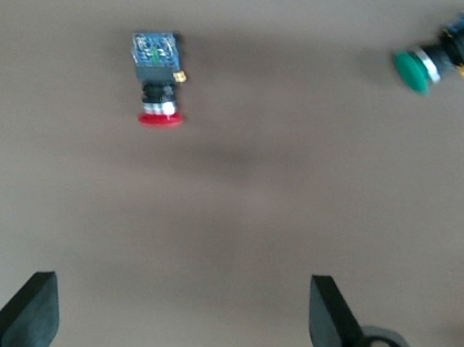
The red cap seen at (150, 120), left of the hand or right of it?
left
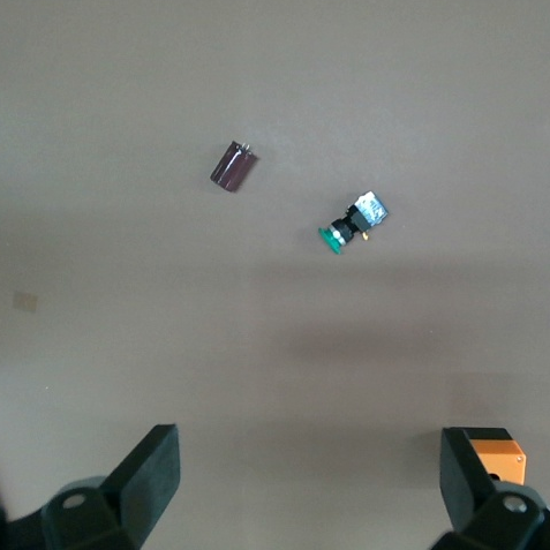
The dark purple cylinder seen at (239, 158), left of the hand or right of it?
left
